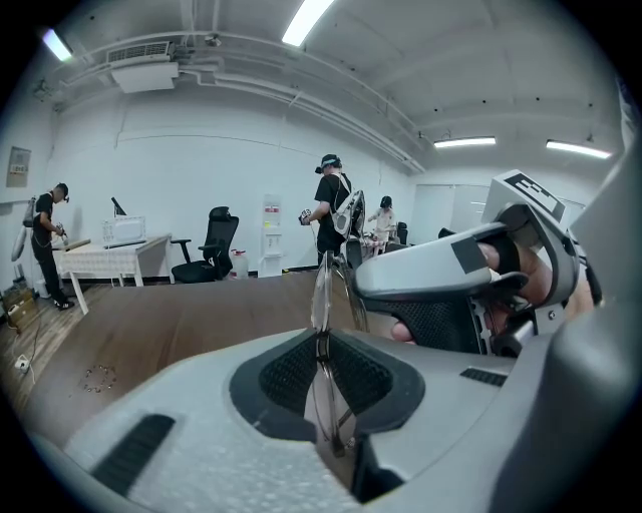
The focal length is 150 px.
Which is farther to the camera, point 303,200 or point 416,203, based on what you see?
point 416,203

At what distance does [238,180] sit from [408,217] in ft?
14.828

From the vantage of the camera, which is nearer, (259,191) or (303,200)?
(259,191)

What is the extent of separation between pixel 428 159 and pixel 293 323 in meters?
4.915

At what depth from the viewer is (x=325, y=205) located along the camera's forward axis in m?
1.243

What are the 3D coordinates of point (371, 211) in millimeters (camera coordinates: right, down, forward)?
(1169, -949, 3311)

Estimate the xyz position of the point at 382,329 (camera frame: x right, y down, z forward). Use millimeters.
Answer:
(184, 226, 403)

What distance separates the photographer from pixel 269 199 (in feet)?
6.725

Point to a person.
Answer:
(328, 216)

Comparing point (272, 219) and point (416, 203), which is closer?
point (272, 219)

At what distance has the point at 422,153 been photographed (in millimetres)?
3286

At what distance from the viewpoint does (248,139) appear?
1.782 metres

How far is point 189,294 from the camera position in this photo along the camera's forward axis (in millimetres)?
433

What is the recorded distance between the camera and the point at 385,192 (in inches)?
135.42

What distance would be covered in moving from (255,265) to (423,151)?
495.1 centimetres

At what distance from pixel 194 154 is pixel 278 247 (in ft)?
5.929

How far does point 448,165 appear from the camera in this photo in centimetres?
277.2

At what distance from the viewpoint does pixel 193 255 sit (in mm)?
1785
